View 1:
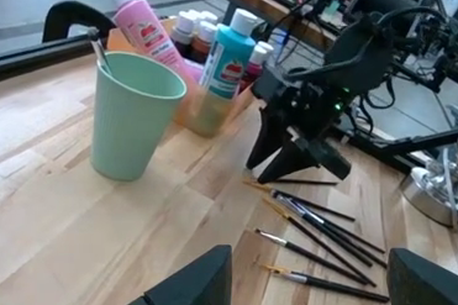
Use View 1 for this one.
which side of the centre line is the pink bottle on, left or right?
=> Left
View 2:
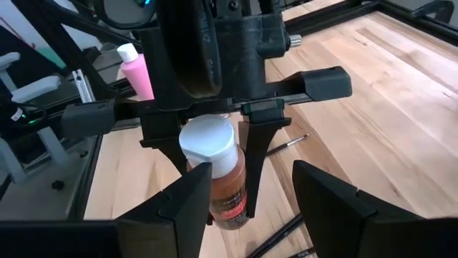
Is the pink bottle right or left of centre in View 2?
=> Left
